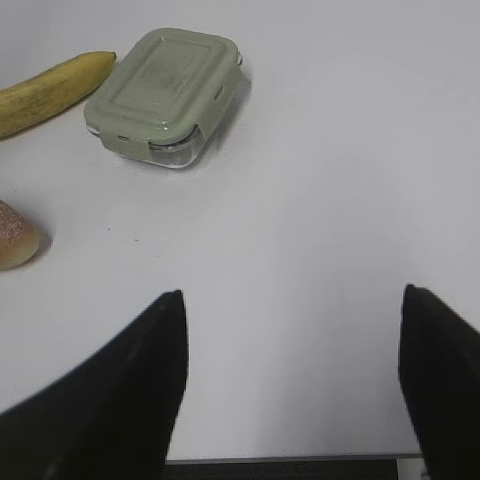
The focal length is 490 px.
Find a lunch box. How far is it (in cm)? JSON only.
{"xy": [165, 95], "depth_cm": 41.8}
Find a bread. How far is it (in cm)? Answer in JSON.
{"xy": [0, 233], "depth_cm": 36.4}
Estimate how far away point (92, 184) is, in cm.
44.1
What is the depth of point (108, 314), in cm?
36.8
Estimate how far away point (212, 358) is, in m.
0.346
